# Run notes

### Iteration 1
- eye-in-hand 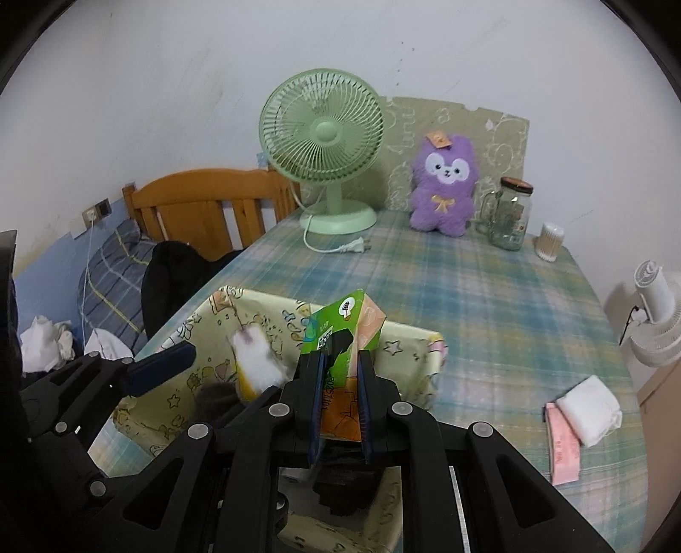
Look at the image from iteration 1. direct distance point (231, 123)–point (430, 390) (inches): 30.9

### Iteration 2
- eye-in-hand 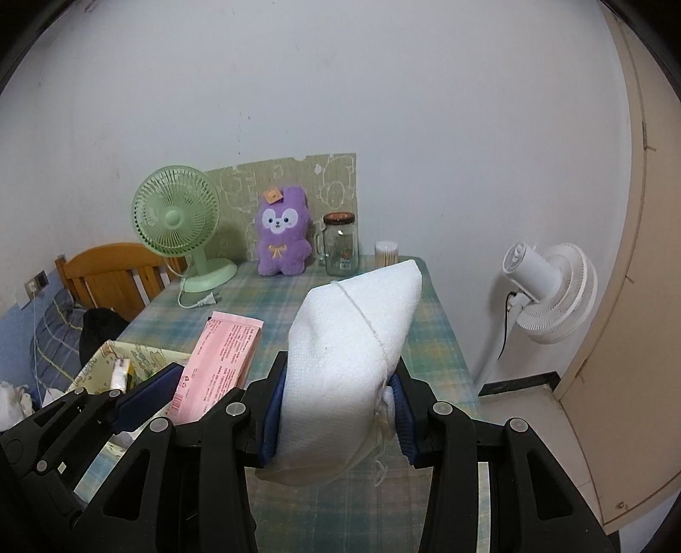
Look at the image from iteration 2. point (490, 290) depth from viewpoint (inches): 29.4
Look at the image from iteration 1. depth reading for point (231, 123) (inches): 23.1
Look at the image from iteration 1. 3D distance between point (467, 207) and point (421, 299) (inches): 10.2
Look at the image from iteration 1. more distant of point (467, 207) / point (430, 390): point (467, 207)
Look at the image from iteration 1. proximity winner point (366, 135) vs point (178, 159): point (366, 135)
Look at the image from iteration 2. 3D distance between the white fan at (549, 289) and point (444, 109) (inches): 20.5
